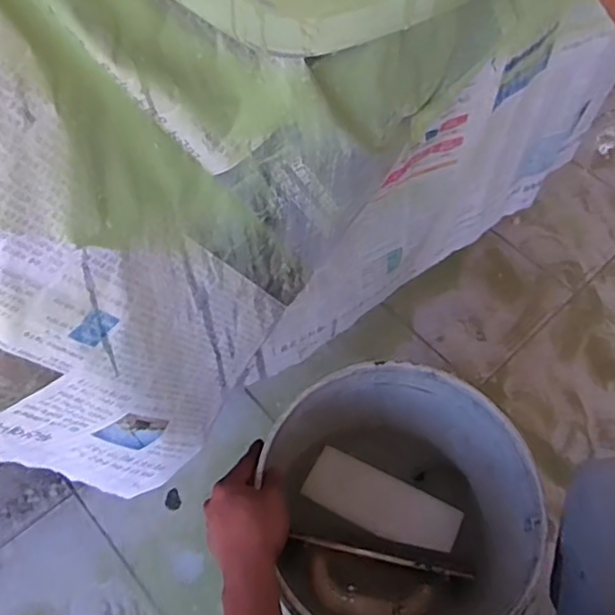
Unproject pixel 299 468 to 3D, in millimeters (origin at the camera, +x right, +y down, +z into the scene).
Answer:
(-11, 207, 794)

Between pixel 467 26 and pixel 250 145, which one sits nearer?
pixel 250 145

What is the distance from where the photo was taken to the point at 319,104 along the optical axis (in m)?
0.38

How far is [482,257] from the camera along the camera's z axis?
1223 millimetres

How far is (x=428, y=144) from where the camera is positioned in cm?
56.6

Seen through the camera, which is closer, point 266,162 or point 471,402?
point 266,162

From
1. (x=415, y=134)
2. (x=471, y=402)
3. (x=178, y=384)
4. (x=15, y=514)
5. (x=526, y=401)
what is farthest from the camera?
(x=526, y=401)

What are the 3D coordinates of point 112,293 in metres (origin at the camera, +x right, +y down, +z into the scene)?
(-0.110, -0.008, 0.349)

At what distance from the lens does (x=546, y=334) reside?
1137 millimetres

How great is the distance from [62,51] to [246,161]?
135 millimetres

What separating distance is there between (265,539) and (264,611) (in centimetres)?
6.1

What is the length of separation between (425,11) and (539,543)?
1.665 feet

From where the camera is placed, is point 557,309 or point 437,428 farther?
point 557,309

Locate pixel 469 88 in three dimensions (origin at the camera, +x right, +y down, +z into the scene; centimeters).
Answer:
(14.3, -19.4, 54.5)

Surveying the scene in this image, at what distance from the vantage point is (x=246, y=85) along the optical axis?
13.52 inches

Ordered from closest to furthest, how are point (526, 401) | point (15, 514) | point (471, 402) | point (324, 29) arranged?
point (324, 29) → point (471, 402) → point (15, 514) → point (526, 401)

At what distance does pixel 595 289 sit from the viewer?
3.942ft

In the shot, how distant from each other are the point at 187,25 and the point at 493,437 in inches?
22.20

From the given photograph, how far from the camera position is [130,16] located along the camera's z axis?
0.28 meters

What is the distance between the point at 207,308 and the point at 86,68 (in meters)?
0.20

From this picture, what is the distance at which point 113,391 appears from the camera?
0.40m

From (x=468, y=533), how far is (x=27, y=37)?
0.72m

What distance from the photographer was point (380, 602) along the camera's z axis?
723 mm
